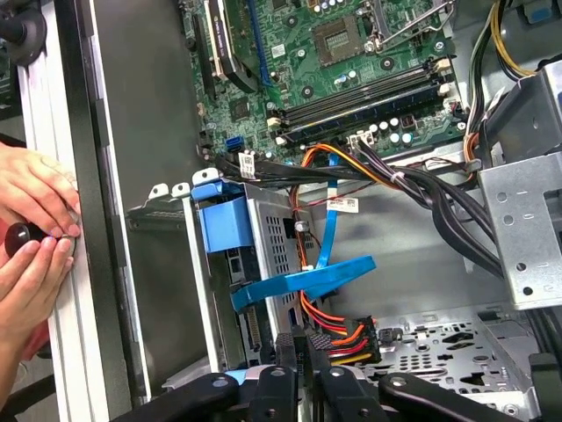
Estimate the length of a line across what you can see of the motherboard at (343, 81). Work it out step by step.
Real span ≈ 25.8 cm
Endpoints: (194, 81), (454, 81)
Span in the image = 454 − 194 = 260 px
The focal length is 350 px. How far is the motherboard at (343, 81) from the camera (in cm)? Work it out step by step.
Depth = focal length × real span / span in the image = 350 × 25.8 / 260 = 34.7 cm
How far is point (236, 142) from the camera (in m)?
0.349
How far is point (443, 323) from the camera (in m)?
0.294
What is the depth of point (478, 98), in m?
0.281
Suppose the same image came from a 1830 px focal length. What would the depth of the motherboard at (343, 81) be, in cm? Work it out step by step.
Depth = focal length × real span / span in the image = 1830 × 25.8 / 260 = 181.6 cm
